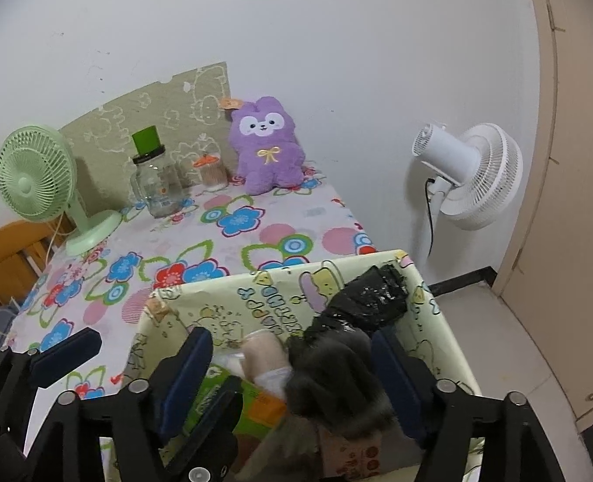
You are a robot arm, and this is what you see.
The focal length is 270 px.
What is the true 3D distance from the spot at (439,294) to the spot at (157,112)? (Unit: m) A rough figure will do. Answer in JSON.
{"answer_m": 1.32}
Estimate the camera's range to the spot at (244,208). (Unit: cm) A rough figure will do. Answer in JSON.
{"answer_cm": 49}
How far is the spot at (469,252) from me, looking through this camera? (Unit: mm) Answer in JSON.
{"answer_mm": 1010}
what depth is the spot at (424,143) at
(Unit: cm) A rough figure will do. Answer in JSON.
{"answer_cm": 54}
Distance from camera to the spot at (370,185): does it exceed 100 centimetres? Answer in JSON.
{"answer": false}
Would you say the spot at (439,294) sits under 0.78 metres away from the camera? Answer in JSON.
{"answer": false}
